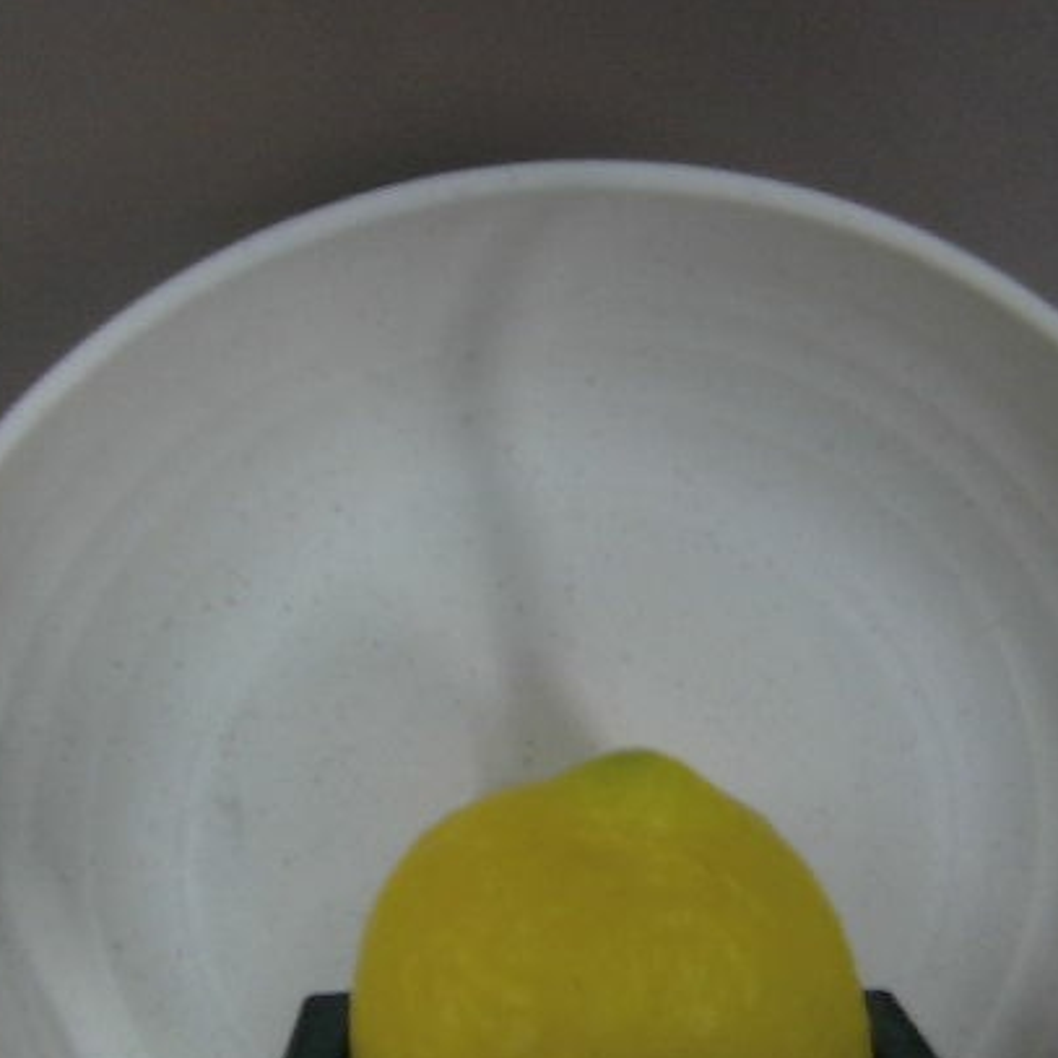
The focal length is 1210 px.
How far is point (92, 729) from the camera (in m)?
0.17
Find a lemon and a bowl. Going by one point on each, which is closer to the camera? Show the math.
Lemon: at (614, 1038), depth ≈ 12.7 cm
Bowl: at (497, 474), depth ≈ 16.7 cm
Compare the depths: 12.7 < 16.7
Answer: lemon
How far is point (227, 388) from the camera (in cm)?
15.2
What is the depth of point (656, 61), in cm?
15.9
